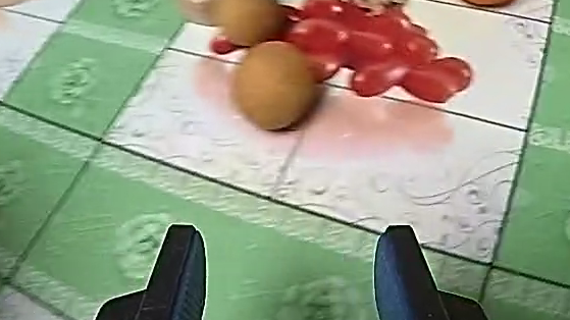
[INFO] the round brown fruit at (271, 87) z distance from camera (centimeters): 19.1
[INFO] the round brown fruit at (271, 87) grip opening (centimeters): 2.7
